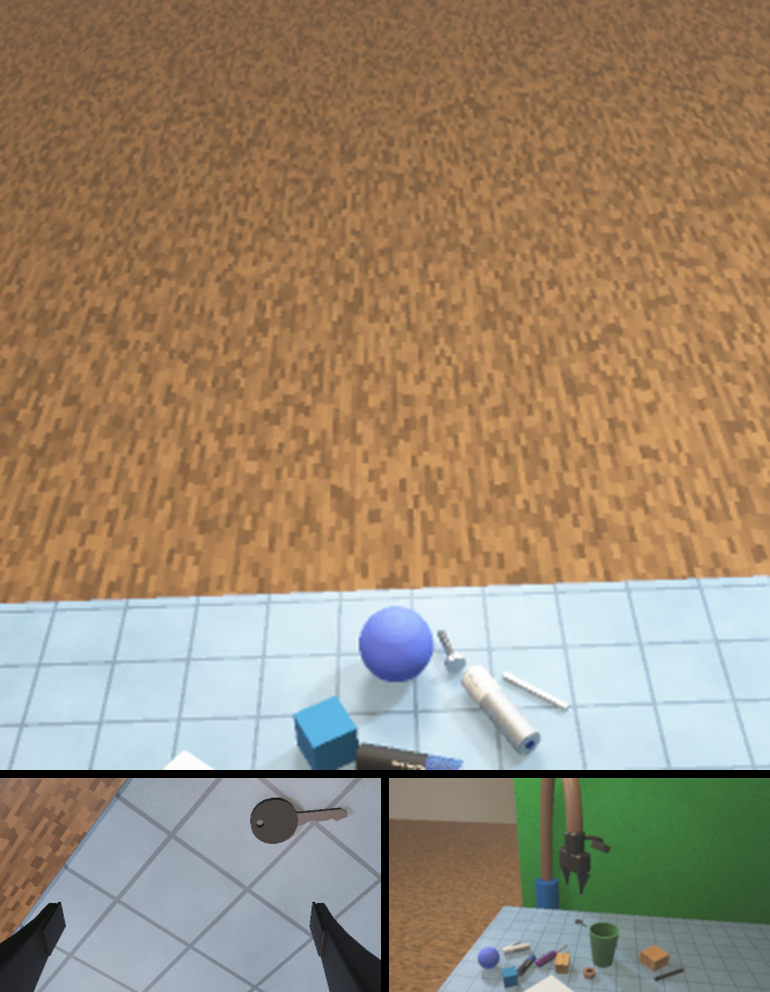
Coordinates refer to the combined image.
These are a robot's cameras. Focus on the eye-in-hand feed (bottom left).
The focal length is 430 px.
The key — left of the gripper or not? no
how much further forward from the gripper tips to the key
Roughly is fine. I'd say 9 centimeters.
